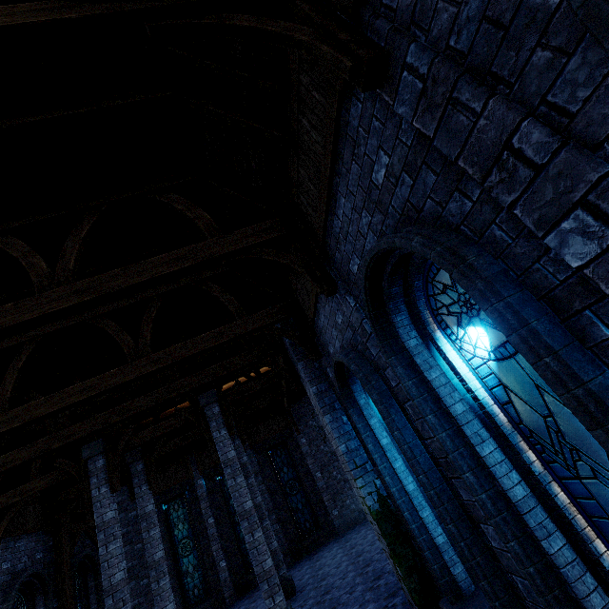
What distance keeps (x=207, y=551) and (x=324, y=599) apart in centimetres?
898

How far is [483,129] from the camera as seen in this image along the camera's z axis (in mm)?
1752

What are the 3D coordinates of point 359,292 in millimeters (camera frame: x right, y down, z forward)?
(767, -167, 4270)

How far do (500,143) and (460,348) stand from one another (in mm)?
2253

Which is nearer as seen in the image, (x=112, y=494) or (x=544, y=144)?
(x=544, y=144)

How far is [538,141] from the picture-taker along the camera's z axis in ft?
5.00

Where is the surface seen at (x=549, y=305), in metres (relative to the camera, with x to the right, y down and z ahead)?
(1.49, 0.01, 1.85)

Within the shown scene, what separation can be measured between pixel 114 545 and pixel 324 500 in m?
10.5

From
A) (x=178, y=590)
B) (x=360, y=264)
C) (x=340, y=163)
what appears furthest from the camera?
(x=178, y=590)

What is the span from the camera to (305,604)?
379 inches

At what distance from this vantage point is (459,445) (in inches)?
121

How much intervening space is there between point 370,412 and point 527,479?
321cm

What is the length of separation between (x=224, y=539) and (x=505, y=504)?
1748cm

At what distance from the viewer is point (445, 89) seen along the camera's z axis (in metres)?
1.88

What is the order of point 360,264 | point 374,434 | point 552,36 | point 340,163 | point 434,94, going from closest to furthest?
point 552,36
point 434,94
point 340,163
point 360,264
point 374,434

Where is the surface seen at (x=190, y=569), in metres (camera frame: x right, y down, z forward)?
(-5.69, 13.26, 15.23)

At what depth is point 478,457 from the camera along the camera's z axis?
9.88 ft

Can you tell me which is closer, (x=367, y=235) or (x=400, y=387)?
(x=367, y=235)

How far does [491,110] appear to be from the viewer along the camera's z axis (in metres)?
1.67

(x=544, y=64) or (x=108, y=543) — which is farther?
(x=108, y=543)

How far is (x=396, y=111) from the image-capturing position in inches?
94.5

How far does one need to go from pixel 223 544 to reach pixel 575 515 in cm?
1781

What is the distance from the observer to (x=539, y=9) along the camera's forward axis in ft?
4.55
